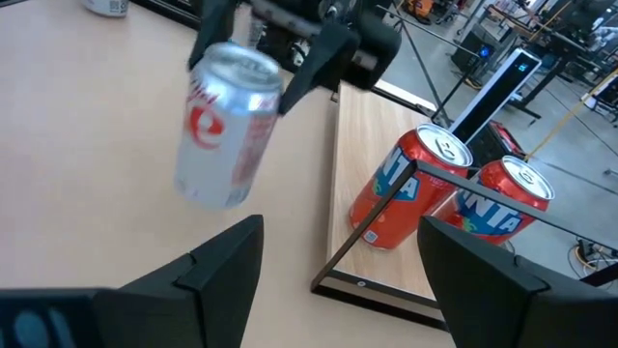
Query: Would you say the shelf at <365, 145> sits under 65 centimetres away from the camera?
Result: yep
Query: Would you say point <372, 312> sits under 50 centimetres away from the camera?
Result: yep
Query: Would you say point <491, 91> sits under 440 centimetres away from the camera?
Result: yep
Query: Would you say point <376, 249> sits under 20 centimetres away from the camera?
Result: nope
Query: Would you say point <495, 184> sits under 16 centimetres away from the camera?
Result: nope
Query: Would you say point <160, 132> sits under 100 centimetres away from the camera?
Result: yep
